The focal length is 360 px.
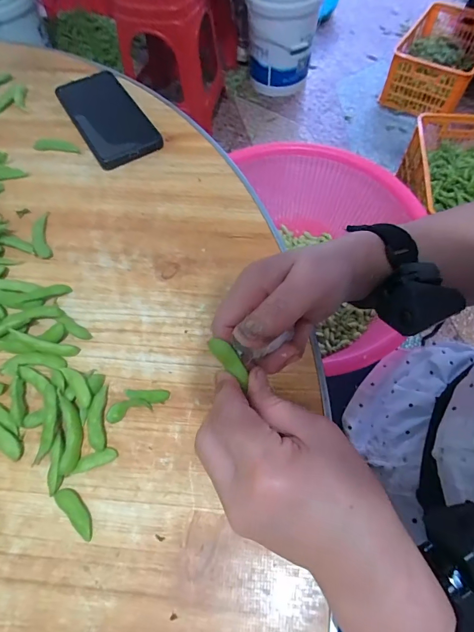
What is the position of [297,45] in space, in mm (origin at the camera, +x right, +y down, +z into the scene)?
(271, -1208, 1594)

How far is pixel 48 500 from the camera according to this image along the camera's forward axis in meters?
0.26

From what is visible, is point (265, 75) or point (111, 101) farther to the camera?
point (265, 75)

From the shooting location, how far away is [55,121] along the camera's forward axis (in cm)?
43.2

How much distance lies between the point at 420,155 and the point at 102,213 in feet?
3.97

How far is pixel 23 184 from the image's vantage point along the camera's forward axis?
1.273 feet

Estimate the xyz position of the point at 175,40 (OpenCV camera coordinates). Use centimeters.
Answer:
(-22.5, -100.6, 130.1)

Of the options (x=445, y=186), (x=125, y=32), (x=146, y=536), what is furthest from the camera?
(x=125, y=32)

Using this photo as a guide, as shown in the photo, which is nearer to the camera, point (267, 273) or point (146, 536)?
point (267, 273)

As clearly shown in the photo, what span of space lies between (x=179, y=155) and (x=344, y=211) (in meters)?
0.36

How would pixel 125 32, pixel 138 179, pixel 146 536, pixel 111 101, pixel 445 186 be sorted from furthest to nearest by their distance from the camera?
1. pixel 125 32
2. pixel 445 186
3. pixel 111 101
4. pixel 138 179
5. pixel 146 536

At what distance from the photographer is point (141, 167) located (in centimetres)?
39.4

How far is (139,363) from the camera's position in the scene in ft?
0.99

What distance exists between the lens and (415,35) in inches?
61.90

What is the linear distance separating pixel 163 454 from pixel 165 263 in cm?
17.0

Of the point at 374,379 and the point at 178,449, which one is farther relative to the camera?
the point at 374,379

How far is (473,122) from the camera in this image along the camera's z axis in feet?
4.04

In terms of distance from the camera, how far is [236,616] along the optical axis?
0.23 metres

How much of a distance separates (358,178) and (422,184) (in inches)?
27.74

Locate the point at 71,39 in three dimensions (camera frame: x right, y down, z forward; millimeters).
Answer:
(-843, -1406, 1815)

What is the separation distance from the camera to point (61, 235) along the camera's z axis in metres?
0.36

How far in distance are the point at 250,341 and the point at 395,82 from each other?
182.3 centimetres

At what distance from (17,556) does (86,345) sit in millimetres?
154
